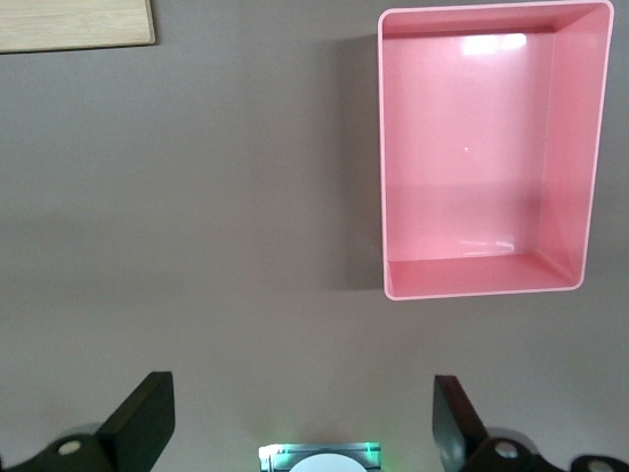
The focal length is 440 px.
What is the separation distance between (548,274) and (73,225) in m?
0.63

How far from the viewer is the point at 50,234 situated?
62.1 cm

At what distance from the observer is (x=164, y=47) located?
0.54 metres

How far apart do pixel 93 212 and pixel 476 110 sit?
1.721ft

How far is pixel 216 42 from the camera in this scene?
53.7 centimetres

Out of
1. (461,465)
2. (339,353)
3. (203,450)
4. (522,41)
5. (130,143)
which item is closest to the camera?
(461,465)

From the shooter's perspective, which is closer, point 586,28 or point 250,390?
point 586,28

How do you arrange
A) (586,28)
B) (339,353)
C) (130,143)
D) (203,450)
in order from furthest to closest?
1. (203,450)
2. (339,353)
3. (130,143)
4. (586,28)

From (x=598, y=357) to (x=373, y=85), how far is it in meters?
0.53

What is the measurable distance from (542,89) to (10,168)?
696 millimetres

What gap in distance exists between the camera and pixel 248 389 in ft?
2.27

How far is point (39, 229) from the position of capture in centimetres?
61.9

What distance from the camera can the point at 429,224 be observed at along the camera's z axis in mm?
596

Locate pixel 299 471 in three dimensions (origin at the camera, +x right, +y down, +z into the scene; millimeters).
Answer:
(-23, 373, 710)

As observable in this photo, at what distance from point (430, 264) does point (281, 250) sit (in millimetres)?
207

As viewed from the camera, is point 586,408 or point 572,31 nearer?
point 572,31

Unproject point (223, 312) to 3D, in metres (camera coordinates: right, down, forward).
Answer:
(-0.131, 0.110, 0.650)

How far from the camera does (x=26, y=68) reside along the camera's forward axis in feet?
1.81

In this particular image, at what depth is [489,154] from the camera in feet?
1.85

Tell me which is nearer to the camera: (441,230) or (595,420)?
(441,230)

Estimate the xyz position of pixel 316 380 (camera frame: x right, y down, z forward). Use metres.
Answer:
(0.004, 0.220, 0.682)

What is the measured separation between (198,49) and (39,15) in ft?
0.60

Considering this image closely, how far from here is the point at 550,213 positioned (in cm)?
56.6
